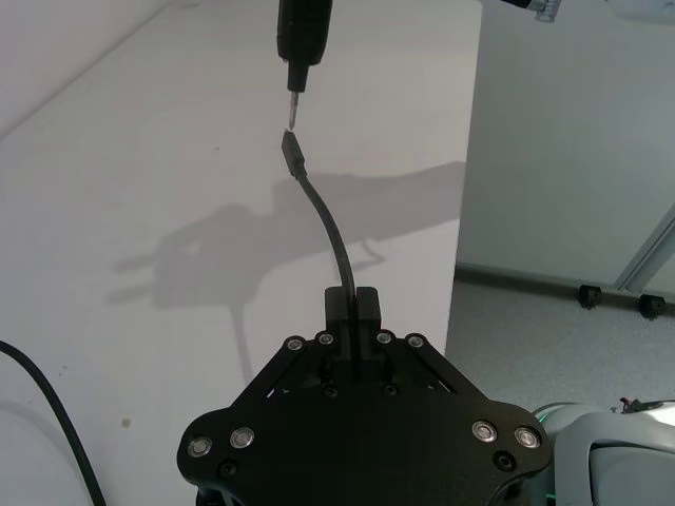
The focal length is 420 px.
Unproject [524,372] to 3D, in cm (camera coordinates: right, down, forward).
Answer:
(42.6, 26.6, 93.3)

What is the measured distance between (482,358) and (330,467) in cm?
93.9

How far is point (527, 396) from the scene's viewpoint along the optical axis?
89.6cm

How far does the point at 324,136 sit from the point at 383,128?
0.06 meters

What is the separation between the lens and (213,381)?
0.28 m

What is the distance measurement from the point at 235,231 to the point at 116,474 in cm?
19.1

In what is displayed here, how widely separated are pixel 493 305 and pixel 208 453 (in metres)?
1.05

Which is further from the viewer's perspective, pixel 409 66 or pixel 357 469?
pixel 409 66

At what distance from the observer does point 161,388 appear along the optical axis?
0.887ft

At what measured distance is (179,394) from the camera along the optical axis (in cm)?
26.8

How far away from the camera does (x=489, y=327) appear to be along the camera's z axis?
1011mm

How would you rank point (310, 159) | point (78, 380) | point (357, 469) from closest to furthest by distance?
point (357, 469), point (78, 380), point (310, 159)

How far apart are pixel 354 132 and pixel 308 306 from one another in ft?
0.58

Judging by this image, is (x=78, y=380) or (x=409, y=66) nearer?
(x=78, y=380)

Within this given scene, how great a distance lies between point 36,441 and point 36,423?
0.01m

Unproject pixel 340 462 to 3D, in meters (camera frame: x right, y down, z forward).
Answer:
(0.001, 0.051, 0.101)

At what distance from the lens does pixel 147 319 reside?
307mm

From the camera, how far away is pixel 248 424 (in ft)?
0.36

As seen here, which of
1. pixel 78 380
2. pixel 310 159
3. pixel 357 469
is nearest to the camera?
pixel 357 469

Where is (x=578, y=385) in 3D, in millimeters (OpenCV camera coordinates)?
(539, 291, 916)

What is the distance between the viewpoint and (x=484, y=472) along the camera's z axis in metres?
0.10

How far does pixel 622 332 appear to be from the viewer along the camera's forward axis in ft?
3.30

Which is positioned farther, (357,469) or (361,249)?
(361,249)
